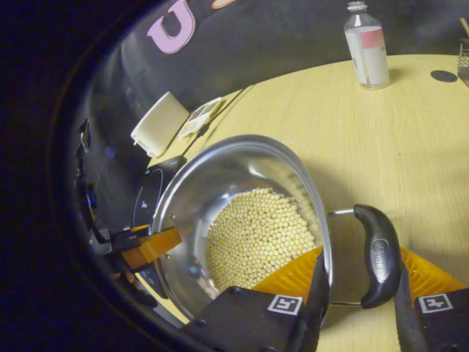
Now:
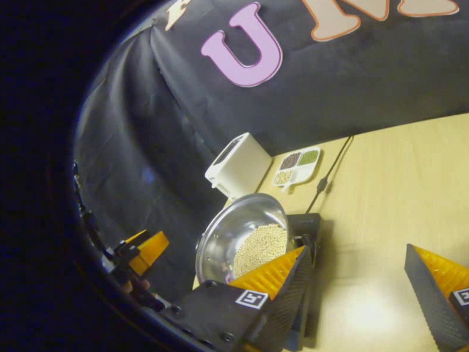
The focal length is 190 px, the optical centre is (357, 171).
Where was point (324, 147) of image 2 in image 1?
[227, 97]
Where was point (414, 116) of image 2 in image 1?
[312, 62]
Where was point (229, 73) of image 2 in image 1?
[161, 45]
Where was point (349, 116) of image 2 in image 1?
[248, 67]
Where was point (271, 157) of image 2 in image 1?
[189, 113]
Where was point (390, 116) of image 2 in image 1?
[286, 64]
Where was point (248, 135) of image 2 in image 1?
[168, 94]
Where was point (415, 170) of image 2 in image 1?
[284, 112]
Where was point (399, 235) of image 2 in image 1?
hidden
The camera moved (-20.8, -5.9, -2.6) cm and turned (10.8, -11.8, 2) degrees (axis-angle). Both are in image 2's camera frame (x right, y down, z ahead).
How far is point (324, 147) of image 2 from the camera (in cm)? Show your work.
In image 1: (227, 97)
Lens distortion: too large to triangulate
Depth by eye ≈ 62.4 cm
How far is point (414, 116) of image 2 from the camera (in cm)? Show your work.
In image 1: (312, 62)
Lens distortion: too large to triangulate
Depth by eye ≈ 53.3 cm
